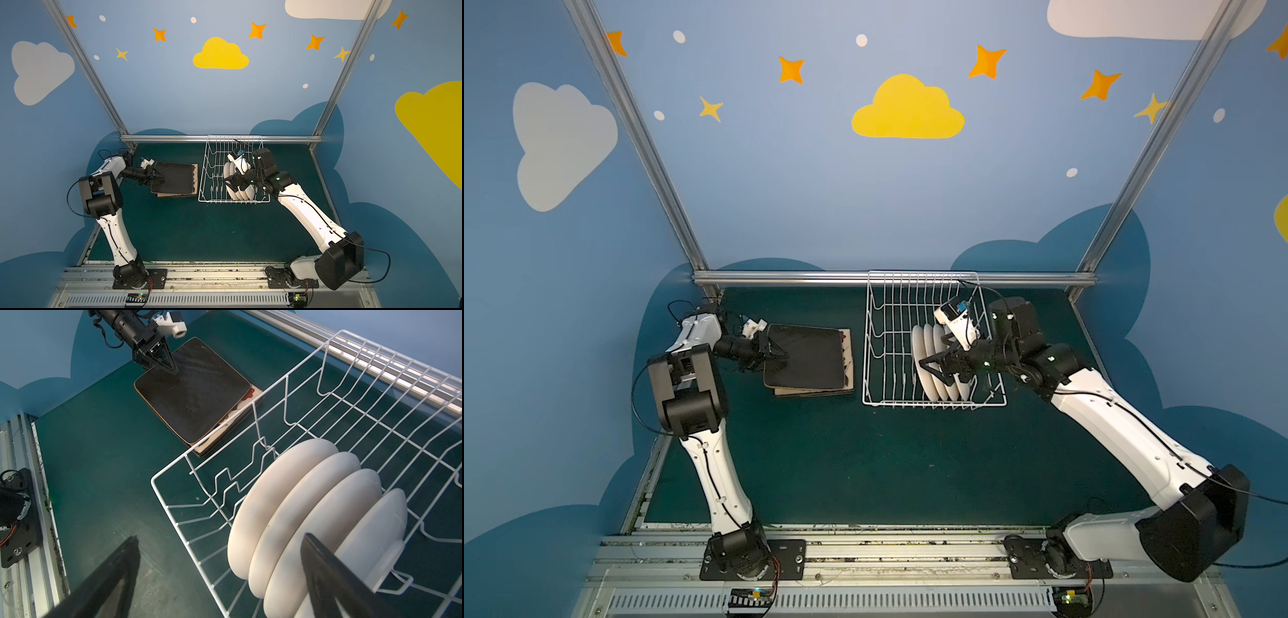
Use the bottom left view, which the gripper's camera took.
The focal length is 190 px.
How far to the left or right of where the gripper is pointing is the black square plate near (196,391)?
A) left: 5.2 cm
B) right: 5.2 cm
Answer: A
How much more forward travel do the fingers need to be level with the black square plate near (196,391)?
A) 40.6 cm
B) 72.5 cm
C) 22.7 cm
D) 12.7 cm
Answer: A
